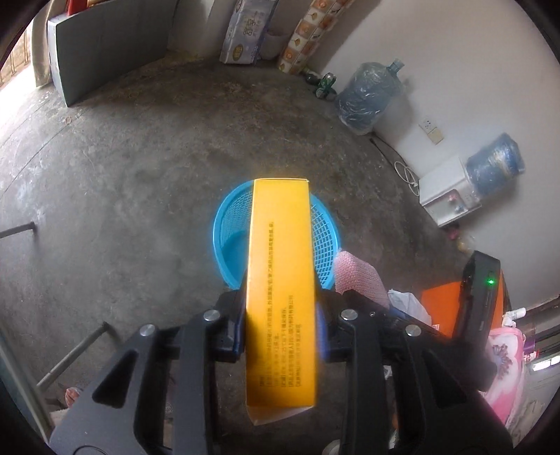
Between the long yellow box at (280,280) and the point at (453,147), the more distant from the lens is the point at (453,147).
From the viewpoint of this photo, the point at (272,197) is 11.0 centimeters away.
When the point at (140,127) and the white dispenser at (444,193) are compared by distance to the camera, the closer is the point at (140,127).
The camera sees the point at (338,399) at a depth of 49.8 centimeters.
